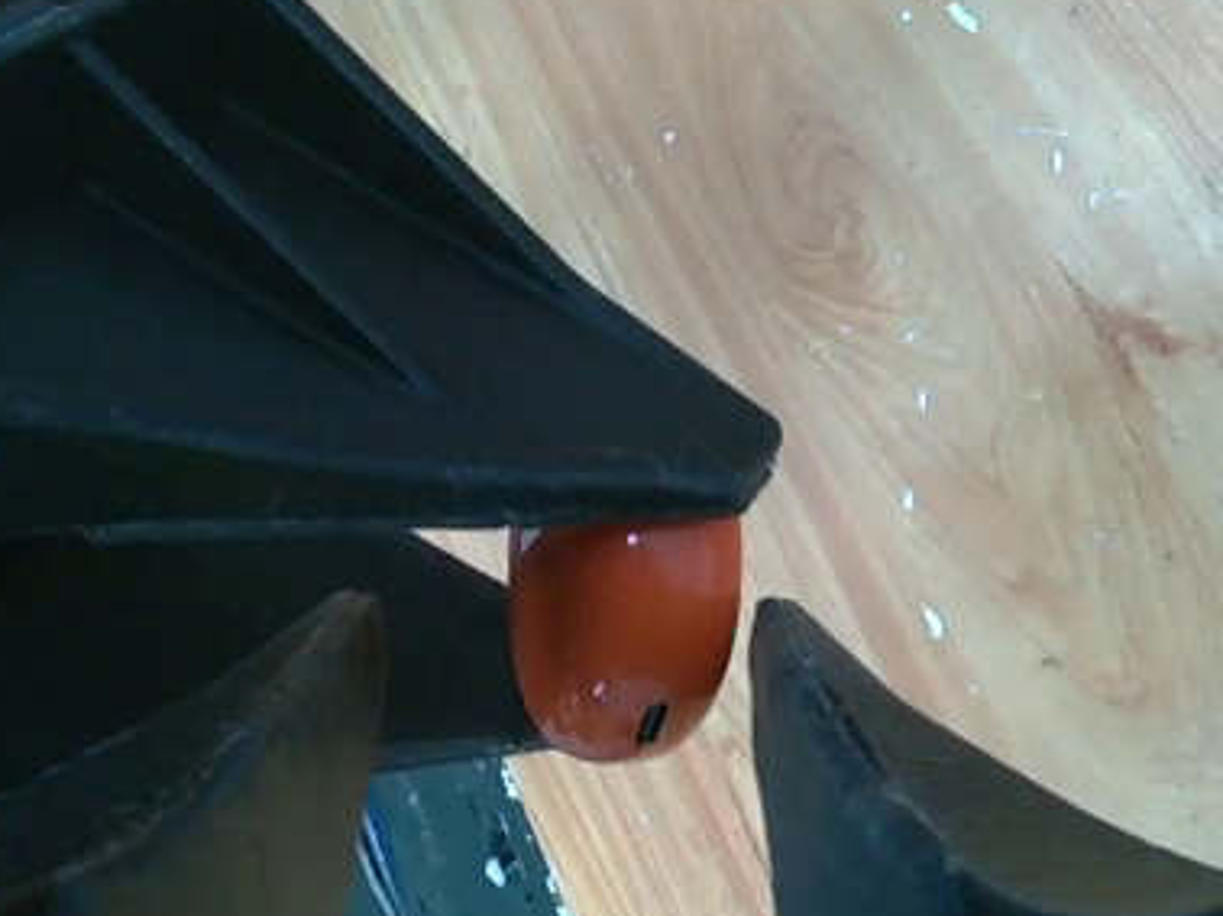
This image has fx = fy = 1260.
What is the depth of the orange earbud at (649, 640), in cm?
14.7
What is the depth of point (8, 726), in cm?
15.0
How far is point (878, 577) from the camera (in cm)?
27.3
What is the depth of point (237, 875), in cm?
9.0
